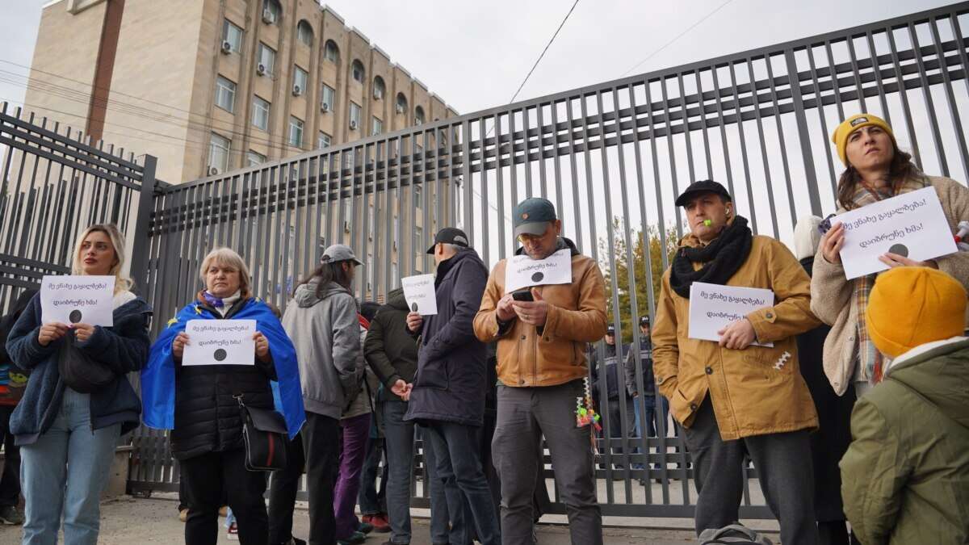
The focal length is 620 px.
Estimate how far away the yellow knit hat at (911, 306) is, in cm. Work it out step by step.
Endpoints: (865, 311), (968, 311)
Actual size ≈ 33.0 cm
Size in pixels = 968 - 865 = 103 px
Depth = focal length × actual size / size in pixels = 620 × 33.0 / 103 = 198.6 cm
